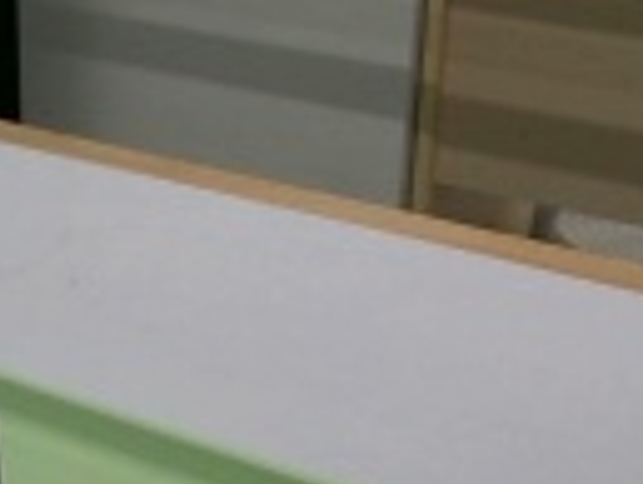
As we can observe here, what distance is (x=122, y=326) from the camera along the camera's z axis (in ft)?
1.308

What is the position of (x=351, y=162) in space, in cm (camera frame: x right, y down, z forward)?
(4.8, -11.4, 164.0)

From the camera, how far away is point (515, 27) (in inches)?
57.95

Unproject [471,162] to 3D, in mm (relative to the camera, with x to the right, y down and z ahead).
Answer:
(216, -110, 1560)

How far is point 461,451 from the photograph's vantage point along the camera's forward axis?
12.79 inches

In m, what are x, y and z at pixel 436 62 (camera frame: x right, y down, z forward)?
(0.162, -0.244, 1.531)

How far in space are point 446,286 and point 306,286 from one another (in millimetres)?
59

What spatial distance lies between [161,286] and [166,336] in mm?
46

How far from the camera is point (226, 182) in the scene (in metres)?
0.617

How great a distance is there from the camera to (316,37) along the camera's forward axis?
1.612m

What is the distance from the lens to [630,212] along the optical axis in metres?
1.461

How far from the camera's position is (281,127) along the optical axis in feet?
5.520

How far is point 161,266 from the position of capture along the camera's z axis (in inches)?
18.02

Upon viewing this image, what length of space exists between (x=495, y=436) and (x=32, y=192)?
296 mm

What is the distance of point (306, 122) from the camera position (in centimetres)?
165.8

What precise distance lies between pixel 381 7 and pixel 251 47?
223 millimetres

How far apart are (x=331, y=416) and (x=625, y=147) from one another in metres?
1.183

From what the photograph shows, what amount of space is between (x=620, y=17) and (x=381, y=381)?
1.140m
